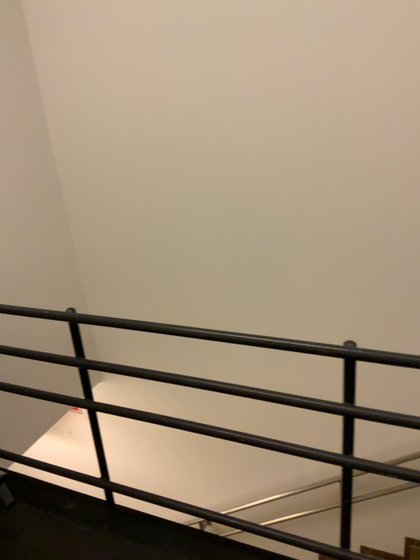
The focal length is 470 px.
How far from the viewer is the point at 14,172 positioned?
2.60 metres

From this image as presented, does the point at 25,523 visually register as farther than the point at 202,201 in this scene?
No

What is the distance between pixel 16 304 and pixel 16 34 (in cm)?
149

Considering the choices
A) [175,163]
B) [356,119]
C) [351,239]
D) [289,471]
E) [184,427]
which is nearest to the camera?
[184,427]

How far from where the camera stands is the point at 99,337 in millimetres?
2875

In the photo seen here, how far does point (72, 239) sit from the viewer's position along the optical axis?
10.1 ft

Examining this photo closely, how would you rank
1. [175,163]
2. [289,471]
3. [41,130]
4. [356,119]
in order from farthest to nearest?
[289,471]
[41,130]
[175,163]
[356,119]

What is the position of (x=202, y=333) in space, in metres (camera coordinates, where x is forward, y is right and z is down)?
(1.37, -0.02, 0.15)

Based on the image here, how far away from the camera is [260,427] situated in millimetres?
2998

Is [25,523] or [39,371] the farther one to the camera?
[39,371]

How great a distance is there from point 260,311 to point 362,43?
145cm

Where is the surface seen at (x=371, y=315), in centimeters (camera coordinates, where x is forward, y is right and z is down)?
(248, 85, 19)

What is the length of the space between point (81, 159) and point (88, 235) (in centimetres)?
49

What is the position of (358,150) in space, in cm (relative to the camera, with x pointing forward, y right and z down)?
(219, 69, -60)

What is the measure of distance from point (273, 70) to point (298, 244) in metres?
0.87

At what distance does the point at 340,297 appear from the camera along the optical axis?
2.52 meters

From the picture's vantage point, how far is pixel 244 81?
229cm

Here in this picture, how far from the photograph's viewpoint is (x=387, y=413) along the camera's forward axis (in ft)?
4.33

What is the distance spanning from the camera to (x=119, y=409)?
164 cm

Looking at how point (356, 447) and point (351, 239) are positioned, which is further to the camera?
point (356, 447)

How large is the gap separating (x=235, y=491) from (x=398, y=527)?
1079 mm

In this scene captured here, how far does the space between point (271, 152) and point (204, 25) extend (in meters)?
0.69

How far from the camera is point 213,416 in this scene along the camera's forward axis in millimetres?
3163
